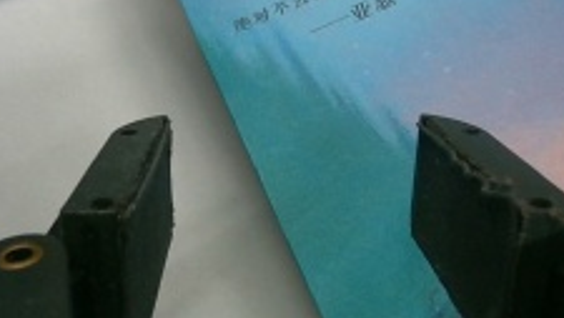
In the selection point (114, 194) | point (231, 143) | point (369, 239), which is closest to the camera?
point (114, 194)

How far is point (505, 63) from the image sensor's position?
142 millimetres

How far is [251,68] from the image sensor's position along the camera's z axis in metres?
0.15

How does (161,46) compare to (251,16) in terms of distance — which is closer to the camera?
(251,16)

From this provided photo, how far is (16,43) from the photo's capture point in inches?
6.10

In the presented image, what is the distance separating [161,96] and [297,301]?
7.1 cm

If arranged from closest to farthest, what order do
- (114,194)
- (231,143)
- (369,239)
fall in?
(114,194) < (369,239) < (231,143)

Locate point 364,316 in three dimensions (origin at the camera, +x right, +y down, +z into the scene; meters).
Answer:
(0.019, 0.037, 0.131)

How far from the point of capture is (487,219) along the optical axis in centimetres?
7.9

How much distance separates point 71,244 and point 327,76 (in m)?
0.09

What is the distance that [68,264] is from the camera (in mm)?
67

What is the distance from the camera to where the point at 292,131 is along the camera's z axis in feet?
0.47

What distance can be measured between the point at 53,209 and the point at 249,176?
5.3cm

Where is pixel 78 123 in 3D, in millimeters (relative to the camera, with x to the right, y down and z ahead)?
(-57, -10, 148)

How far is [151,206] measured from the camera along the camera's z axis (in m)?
0.08

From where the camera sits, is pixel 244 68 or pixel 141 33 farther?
pixel 141 33

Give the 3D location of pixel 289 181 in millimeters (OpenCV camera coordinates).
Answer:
(2, 6, 140)

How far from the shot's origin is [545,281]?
0.243 ft

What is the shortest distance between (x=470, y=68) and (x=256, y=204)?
6.7 cm

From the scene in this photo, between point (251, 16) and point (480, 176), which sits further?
point (251, 16)

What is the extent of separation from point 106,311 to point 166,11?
0.13 meters

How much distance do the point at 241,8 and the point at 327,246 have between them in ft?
0.23

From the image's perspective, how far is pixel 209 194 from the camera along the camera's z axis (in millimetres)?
150
